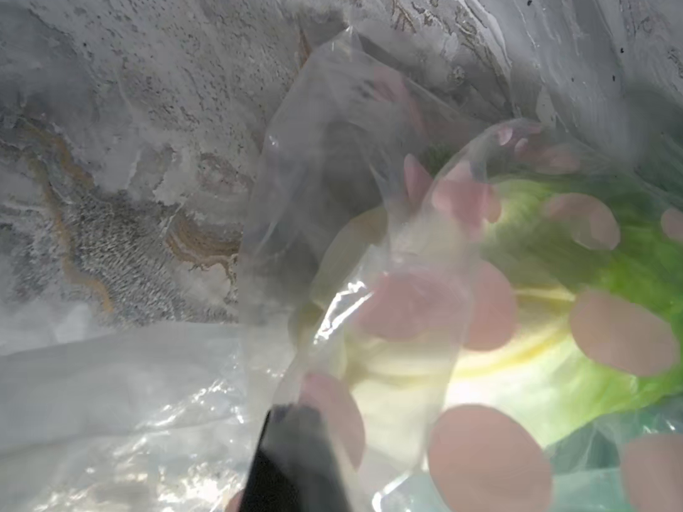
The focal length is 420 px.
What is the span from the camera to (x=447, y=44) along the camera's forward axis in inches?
9.47

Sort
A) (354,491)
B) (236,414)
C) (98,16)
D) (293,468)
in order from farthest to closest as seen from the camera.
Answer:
(236,414) → (98,16) → (354,491) → (293,468)

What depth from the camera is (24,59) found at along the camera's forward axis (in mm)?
130

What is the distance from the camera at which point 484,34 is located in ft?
0.84

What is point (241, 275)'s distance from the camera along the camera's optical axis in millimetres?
186

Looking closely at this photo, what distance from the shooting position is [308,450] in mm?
83

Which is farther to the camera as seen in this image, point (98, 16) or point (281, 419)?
point (98, 16)

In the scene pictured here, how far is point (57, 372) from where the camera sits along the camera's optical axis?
0.15 metres

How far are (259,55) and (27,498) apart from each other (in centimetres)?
18.4

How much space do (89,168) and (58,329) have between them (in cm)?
5.7

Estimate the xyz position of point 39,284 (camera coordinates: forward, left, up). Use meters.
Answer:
(0.144, 0.109, -0.009)

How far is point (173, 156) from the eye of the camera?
0.16 m

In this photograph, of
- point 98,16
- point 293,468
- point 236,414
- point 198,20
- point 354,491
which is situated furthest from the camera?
point 236,414

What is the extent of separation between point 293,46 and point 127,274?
0.392 feet

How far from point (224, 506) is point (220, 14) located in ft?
0.66

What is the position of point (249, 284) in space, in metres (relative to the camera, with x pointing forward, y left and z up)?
(0.188, 0.042, -0.011)

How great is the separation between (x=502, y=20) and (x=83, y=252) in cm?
27.1

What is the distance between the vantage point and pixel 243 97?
0.18m

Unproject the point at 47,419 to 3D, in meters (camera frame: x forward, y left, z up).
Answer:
(0.152, 0.107, -0.055)

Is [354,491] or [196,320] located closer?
[354,491]

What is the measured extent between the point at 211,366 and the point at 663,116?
431 millimetres

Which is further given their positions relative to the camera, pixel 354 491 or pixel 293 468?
pixel 354 491

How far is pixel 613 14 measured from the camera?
0.34 metres
